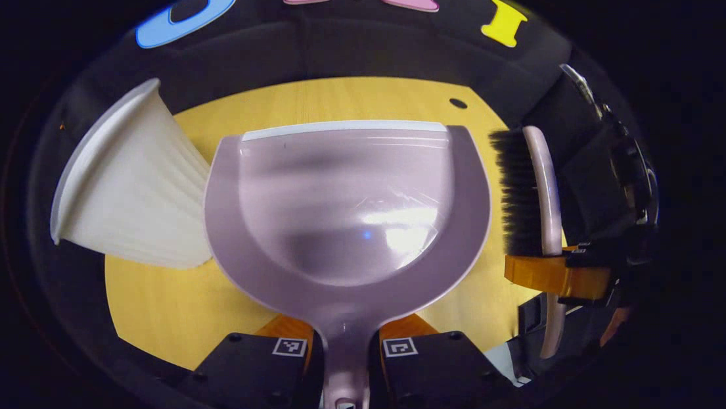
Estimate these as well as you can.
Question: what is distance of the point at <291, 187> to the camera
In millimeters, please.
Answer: 155mm

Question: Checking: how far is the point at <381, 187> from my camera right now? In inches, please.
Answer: 6.2in

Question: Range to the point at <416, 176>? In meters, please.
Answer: 0.160m

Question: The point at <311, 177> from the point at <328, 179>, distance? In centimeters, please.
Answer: 1.3cm

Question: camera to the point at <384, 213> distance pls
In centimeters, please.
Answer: 15.5cm

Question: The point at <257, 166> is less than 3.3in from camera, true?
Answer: Nope

